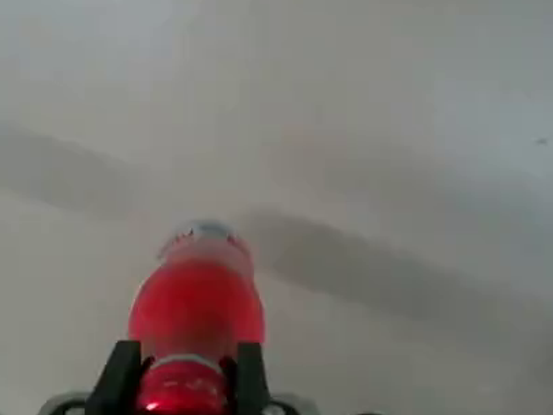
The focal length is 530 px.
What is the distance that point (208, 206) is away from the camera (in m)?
0.44

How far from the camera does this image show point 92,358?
470 mm

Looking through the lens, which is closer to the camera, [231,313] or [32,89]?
[231,313]

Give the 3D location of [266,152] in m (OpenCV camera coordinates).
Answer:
(-0.009, -0.045, 0.434)

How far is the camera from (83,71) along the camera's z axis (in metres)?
0.41

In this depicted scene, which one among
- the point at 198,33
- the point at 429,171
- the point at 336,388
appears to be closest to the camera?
the point at 198,33

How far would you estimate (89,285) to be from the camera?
0.45 meters

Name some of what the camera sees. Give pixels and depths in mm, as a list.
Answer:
- Pepsi (194,314): 170 mm

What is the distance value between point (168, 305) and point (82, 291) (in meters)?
0.31

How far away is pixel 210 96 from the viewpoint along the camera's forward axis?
0.42 meters

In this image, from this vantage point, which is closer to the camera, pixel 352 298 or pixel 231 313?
pixel 231 313

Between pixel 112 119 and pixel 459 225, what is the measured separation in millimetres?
299

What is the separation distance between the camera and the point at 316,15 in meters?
0.41

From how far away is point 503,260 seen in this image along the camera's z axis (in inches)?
18.22

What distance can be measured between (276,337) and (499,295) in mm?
192

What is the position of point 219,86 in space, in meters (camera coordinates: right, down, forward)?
(-0.046, -0.097, 0.420)

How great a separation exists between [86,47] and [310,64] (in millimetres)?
179

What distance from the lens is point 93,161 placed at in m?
0.43
